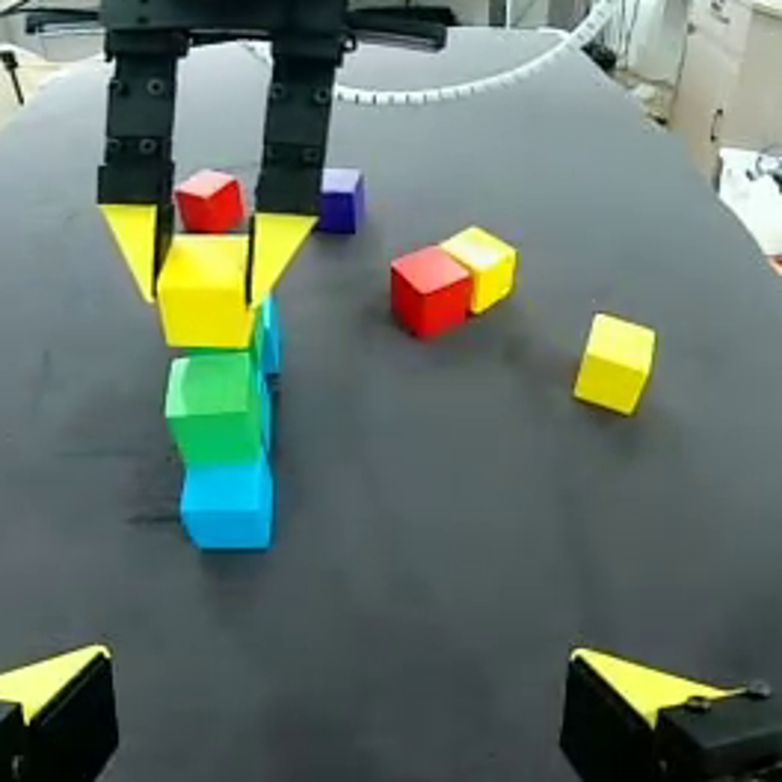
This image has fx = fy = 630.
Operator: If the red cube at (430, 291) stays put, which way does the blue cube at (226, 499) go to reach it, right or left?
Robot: right
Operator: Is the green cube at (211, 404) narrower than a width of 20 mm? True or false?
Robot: False
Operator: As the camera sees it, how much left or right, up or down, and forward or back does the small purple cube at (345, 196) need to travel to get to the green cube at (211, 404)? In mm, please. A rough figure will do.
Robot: left by 49; down by 131; back by 137
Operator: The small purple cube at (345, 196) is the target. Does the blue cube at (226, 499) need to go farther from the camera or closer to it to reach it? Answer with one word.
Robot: farther
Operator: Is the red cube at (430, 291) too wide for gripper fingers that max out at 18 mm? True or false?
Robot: True
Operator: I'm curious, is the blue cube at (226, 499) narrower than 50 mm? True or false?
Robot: True
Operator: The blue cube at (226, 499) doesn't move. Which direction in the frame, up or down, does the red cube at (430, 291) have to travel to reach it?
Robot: down
